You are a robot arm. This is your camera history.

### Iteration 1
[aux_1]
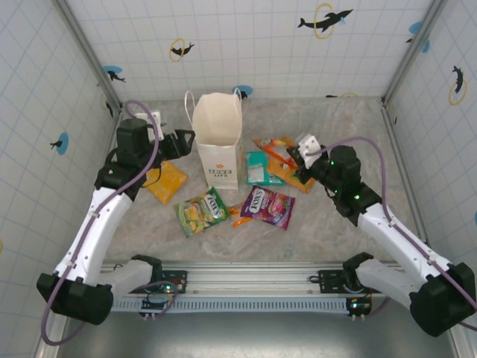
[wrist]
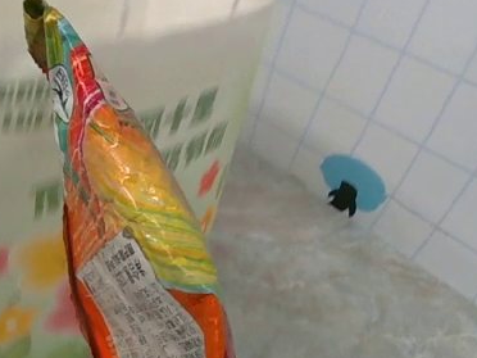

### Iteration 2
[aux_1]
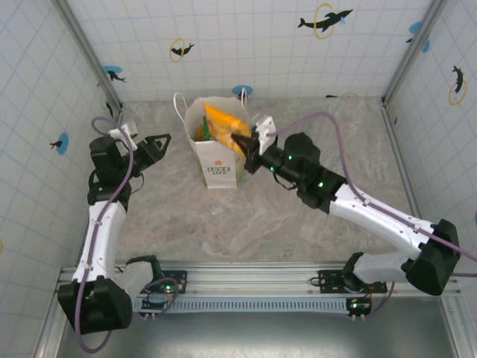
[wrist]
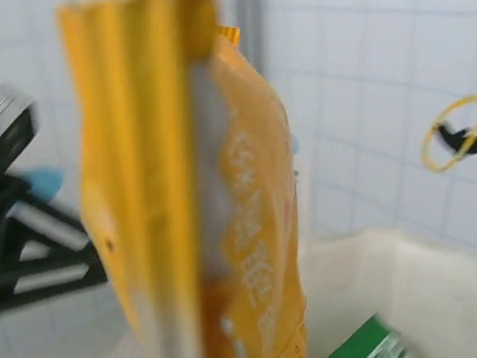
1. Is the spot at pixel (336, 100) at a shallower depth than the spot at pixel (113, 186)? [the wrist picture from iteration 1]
no
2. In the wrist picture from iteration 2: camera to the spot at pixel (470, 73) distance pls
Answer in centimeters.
Relative to the camera, the spot at pixel (470, 73) sits at a depth of 56.9 cm.
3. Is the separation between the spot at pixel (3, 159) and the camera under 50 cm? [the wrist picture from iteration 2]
yes
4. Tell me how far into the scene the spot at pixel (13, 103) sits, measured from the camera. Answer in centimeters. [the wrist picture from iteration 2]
The photo places the spot at pixel (13, 103) at a depth of 31.0 cm.
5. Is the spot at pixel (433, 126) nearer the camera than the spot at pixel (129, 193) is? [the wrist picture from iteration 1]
no
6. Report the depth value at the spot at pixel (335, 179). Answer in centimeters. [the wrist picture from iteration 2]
The spot at pixel (335, 179) is at a depth of 76.8 cm.
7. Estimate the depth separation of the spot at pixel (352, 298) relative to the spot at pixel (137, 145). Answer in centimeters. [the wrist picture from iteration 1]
The depth of the spot at pixel (352, 298) minus the depth of the spot at pixel (137, 145) comes out to 39.6 cm.
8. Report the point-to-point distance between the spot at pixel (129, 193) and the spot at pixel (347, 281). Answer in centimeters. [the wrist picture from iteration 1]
The vector from the spot at pixel (129, 193) to the spot at pixel (347, 281) has a length of 45.0 cm.
